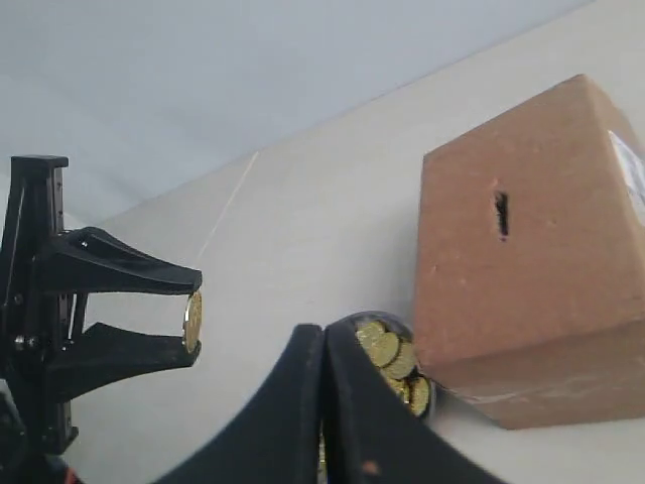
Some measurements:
how much do we shift the wrist sideways to center the fingers on the box located at [529, 297]
(in millimeters) Roughly is fine. Return JSON. Use signs: + is right.
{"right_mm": 114}
how much do we shift the wrist sideways to center the fingers on the gold coin located at [399, 368]
(in millimeters) Roughly is fine. Return JSON. Use signs: + is right.
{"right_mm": 71}
how much do we shift the wrist sideways to center the fingers on the white label located at [632, 165]
(in millimeters) Roughly is fine. Return JSON. Use signs: + is right.
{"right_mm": 186}
